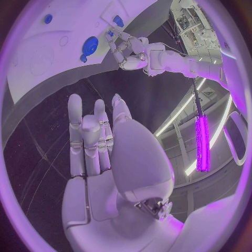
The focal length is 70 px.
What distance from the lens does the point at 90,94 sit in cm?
78.7

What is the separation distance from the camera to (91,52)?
17.9cm

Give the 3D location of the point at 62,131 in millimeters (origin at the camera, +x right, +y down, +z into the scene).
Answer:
(-576, 43, 529)

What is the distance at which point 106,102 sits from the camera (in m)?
0.893

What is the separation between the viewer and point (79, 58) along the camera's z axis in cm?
17.9

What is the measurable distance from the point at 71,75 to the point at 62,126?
52.1 cm

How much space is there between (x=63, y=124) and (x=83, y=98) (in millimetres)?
326

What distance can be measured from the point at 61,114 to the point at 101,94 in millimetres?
509

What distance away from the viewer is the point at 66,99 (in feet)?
1.859

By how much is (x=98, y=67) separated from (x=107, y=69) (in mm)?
155

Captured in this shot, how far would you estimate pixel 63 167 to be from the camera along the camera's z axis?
0.494 metres

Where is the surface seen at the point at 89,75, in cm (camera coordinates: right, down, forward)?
(-18.9, -22.3, 32.6)

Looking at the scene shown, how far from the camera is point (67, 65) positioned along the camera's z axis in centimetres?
15.5

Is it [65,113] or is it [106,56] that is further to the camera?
[65,113]

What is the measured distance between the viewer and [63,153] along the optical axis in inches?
20.39

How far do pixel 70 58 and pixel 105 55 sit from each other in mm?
218

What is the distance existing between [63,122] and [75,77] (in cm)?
49.8

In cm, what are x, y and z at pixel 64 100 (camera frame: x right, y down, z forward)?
(-59.4, -20.9, 55.0)

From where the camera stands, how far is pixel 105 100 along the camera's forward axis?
0.878 meters
